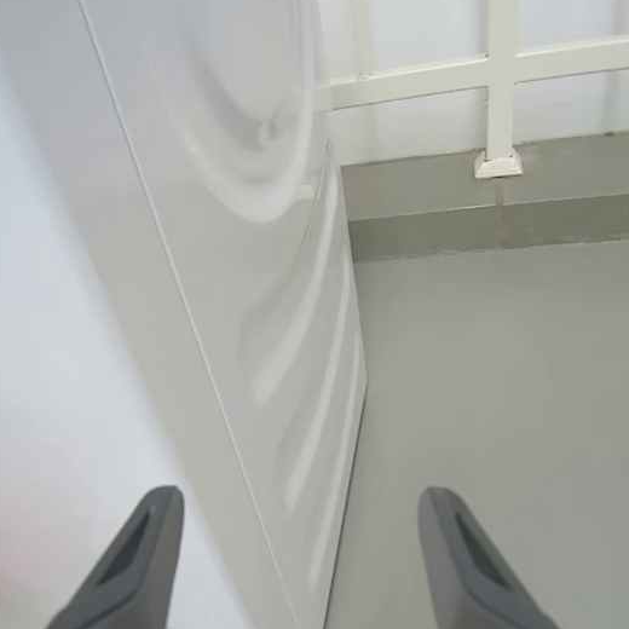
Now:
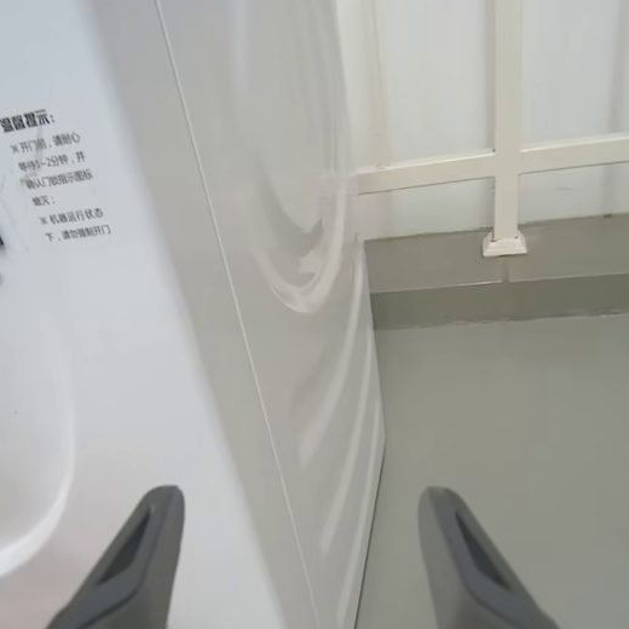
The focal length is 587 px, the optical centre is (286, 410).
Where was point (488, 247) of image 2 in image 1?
[480, 168]
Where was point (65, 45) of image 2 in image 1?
out of view
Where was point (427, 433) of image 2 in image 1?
[412, 373]
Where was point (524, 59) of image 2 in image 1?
out of view
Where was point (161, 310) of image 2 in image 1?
[21, 187]
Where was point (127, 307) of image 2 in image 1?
out of view
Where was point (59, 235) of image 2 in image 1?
out of view
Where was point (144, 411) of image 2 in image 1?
[26, 337]
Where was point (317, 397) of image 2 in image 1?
[277, 327]
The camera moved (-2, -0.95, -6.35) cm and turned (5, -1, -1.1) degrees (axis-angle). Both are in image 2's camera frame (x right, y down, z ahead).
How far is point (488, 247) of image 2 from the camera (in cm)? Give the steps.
Match in image 1: (480, 168)
Lens distortion: small
Corrected for the turn = (480, 168) rotated by (-5, 1, 1.1) degrees = (489, 228)
Disparity in y = 228 - 247 = -19 px
Pixels from centre = 228 - 410 = -182 px
Depth = (focal length · move down - pixels from centre · move ahead) / disparity = (587 · (-0.95) - (-182) · (-6.35)) / (-19) = (-557.65 - 1155.7) / (-19) = -1713.35 / (-19) = 90.2 cm
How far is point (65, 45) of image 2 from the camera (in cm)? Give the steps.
Match in image 1: out of view, so can't triangulate
Depth by eye ≈ 18.0 cm
